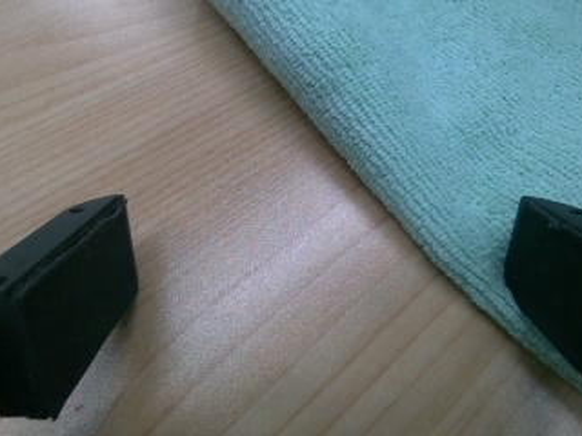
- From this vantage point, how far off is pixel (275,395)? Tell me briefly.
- Depth: 87 mm.
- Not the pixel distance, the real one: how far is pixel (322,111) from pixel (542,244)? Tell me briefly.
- Looks like 58 mm.
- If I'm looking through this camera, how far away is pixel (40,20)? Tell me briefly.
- It's roughly 132 mm from the lens.
